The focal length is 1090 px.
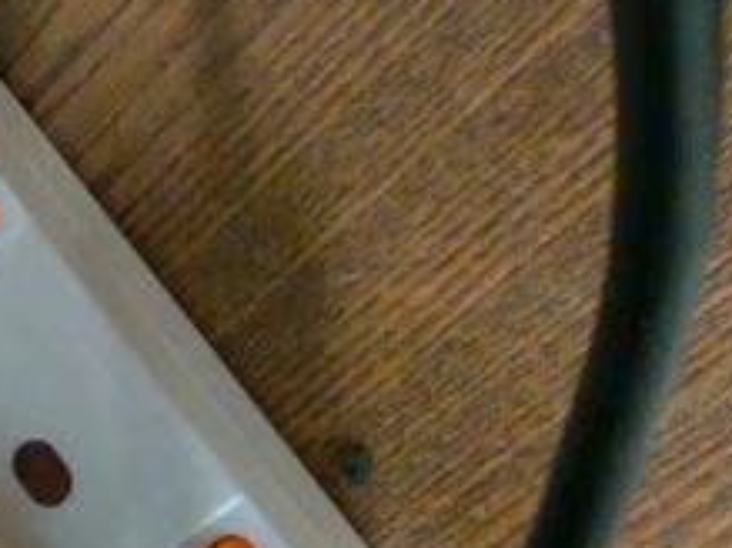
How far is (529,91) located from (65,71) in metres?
0.054

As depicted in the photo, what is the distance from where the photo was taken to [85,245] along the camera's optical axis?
11.4cm

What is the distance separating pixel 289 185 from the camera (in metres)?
0.123

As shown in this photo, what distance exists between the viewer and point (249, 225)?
0.124 m

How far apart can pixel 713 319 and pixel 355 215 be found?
0.037m

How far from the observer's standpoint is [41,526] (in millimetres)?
103

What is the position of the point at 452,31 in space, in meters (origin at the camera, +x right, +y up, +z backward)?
(0.009, 0.026, -0.118)

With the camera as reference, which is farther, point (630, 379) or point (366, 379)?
point (366, 379)

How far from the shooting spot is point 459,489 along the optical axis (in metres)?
0.121

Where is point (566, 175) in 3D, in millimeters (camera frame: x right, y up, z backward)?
(20, 10, -116)

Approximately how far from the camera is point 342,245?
122 mm

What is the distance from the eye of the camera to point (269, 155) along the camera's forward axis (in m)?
0.123

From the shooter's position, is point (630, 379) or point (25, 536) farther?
point (25, 536)

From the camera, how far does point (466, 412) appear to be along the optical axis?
0.120 meters

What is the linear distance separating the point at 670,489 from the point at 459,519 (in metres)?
0.021

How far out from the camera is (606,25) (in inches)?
4.51

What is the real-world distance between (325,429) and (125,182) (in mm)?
37

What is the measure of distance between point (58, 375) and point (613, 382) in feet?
0.201

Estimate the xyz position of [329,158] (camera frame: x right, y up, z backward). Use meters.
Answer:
(-0.005, 0.013, -0.122)

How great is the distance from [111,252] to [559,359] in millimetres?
49
